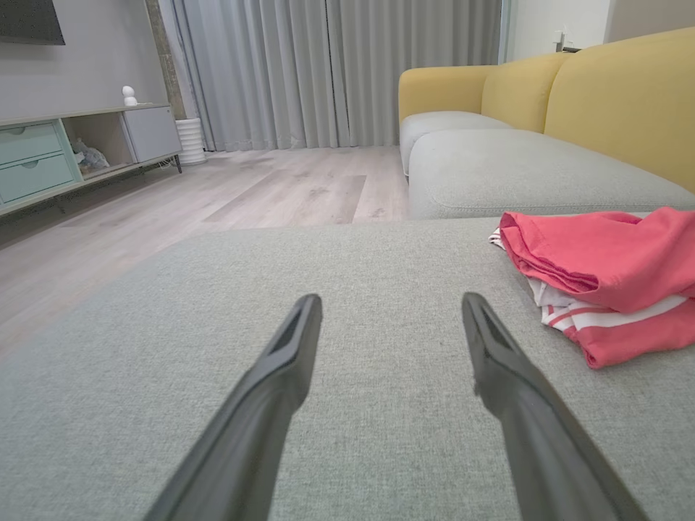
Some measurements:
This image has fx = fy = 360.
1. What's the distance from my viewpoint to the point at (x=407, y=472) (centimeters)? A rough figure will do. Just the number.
16
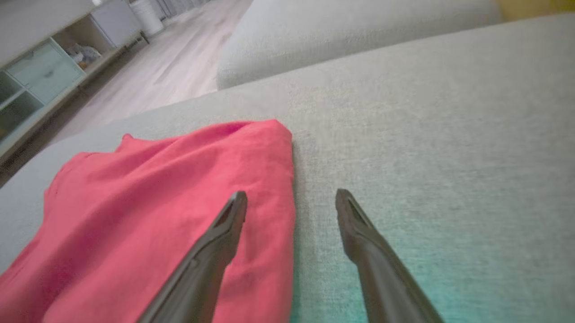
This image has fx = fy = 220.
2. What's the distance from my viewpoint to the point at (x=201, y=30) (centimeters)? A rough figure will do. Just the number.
208
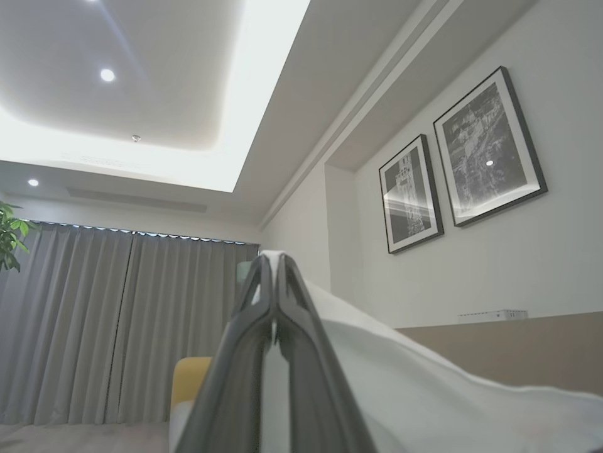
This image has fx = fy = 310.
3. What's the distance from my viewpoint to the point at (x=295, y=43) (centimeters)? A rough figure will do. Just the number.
174
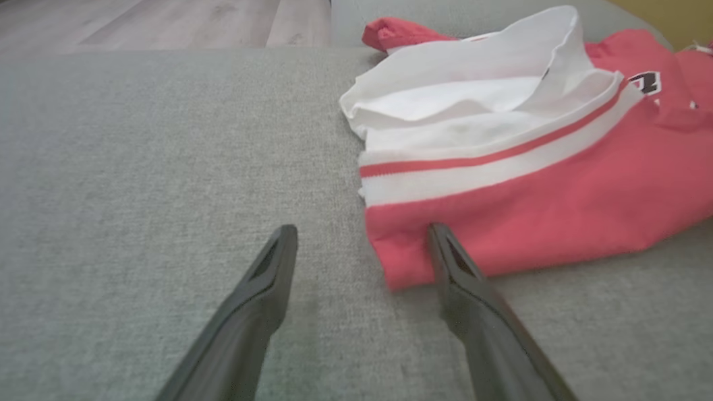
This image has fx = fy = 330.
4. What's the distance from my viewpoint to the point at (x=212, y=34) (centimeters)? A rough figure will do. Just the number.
137
